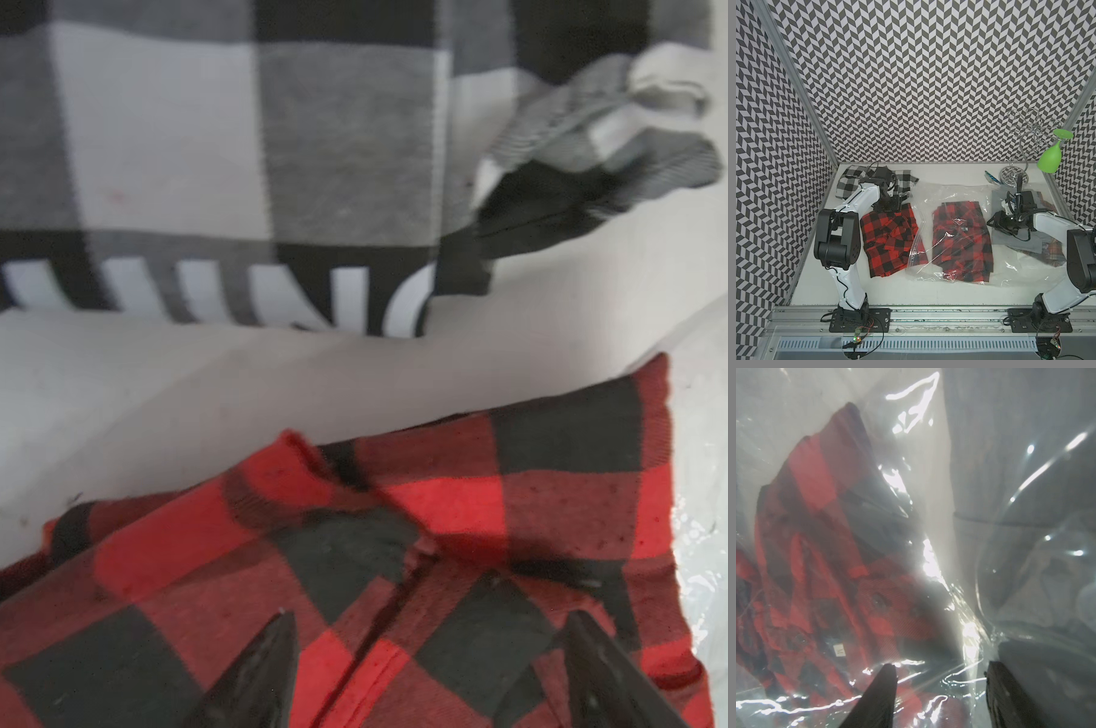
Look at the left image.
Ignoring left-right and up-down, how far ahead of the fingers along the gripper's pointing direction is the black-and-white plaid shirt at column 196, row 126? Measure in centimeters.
4.4 cm
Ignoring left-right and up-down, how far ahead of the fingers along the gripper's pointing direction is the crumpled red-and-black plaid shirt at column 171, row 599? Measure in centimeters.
0.8 cm
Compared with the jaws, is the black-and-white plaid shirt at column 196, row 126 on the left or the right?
left
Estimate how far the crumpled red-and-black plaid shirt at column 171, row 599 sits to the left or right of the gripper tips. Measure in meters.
0.057 m left
